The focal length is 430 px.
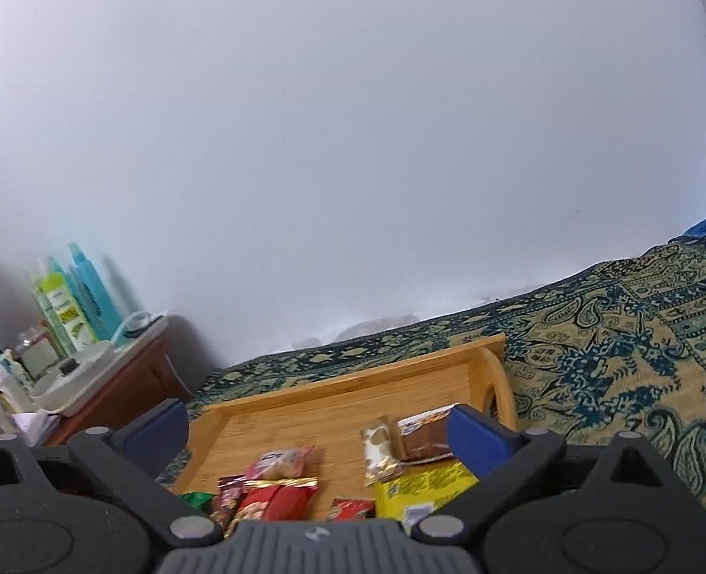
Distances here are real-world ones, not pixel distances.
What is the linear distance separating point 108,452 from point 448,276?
0.580 metres

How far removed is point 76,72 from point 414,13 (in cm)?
58.7

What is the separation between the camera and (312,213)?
2.033ft

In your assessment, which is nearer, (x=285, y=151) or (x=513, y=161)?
(x=513, y=161)

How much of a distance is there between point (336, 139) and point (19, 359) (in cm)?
69.3

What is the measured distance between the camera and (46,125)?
2.084 ft

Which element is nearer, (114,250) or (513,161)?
(513,161)

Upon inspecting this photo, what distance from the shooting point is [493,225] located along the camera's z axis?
1.888 feet

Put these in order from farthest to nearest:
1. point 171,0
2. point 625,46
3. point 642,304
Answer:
point 171,0, point 625,46, point 642,304

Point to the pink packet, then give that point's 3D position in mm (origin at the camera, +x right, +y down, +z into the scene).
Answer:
[280,460], at (-62, 153, 351)

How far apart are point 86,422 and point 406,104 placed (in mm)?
607

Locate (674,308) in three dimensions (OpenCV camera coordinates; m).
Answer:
(0.339, 0.019, 0.356)

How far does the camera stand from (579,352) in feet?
1.207

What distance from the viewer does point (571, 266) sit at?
57.1cm

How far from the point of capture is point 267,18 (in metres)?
0.510

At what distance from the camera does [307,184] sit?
1.979 feet

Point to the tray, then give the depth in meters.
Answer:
(324, 394), 0.468 meters

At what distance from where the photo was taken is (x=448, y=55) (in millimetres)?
494

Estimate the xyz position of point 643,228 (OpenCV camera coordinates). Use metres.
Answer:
(0.433, -0.090, 0.525)
